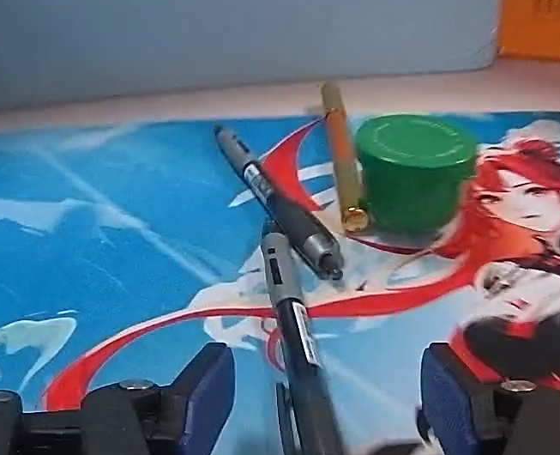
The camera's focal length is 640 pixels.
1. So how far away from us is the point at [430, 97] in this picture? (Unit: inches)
14.9
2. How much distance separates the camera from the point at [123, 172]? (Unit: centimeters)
30.6
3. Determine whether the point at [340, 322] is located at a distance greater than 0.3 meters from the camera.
No
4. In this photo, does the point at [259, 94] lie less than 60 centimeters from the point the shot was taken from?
Yes
